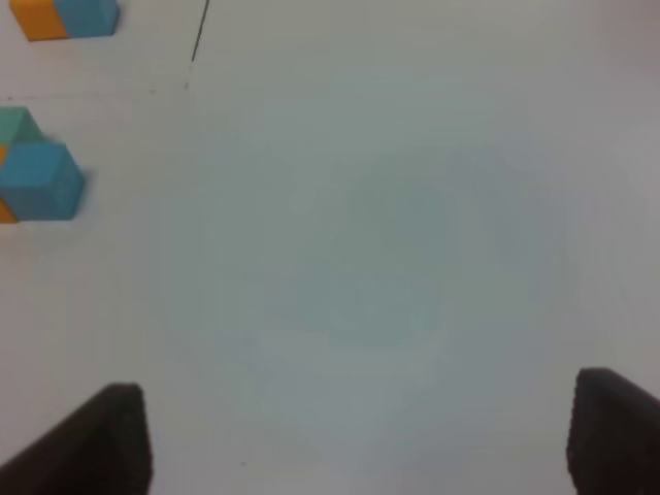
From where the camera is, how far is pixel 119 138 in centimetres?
49.8

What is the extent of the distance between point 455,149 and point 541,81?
4.16 inches

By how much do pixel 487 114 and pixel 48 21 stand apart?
0.393 m

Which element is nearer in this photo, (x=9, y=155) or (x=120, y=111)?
(x=9, y=155)

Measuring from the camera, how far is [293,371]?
374 mm

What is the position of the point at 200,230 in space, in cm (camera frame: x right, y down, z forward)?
(-9.2, -1.3, 44.0)

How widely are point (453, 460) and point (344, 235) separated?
16.3cm

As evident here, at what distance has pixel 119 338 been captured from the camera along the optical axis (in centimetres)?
39.2

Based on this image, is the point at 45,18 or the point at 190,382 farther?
the point at 45,18

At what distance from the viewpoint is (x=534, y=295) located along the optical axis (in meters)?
0.399

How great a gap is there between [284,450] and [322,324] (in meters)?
0.081

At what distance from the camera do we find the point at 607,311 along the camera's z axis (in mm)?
389

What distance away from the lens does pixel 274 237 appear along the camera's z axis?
0.434m

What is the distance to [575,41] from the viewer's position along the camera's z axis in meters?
0.544

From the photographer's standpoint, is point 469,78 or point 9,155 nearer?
point 9,155

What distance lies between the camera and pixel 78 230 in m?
0.445

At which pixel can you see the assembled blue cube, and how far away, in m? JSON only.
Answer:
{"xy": [41, 180], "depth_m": 0.432}

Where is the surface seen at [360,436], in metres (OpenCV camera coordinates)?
(0.016, 0.105, 0.350)
